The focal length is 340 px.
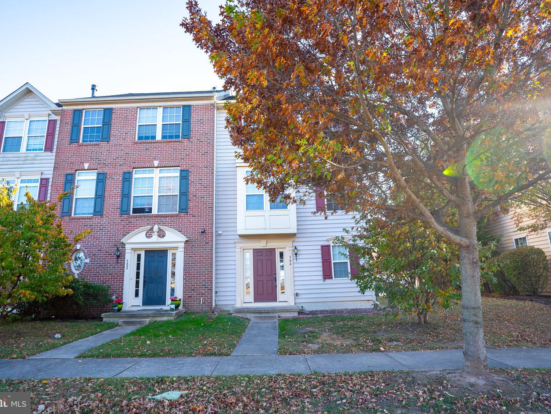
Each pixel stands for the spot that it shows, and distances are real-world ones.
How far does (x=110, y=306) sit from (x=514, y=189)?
12487 millimetres

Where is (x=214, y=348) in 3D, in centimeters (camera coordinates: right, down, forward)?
(-126, 292, 711)

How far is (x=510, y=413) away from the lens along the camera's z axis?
380cm

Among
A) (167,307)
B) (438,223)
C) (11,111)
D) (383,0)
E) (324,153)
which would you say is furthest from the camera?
(11,111)

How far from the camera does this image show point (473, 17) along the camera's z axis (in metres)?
4.60

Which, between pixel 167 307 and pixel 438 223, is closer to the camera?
pixel 438 223

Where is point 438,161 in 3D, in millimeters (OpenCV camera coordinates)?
(2804, -785, 5932)

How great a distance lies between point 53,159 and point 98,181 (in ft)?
7.90

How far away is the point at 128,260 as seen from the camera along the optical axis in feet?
41.5

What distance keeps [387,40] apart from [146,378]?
21.3ft

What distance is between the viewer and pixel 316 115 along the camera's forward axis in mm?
5090

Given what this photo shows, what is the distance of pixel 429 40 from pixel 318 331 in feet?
22.7

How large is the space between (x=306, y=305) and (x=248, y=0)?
10.4m

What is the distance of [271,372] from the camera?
211 inches

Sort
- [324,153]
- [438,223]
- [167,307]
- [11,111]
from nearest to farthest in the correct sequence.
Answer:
[324,153] < [438,223] < [167,307] < [11,111]

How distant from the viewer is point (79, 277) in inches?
490

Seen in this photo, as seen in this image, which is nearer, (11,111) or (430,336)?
(430,336)

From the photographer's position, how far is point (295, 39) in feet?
17.3

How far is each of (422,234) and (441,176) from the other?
5.92 ft

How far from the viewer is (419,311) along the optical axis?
8.32 m

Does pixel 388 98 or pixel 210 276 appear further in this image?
pixel 210 276

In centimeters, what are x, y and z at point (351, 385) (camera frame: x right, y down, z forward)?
(102, 239, 462)

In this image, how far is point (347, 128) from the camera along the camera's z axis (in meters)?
6.01
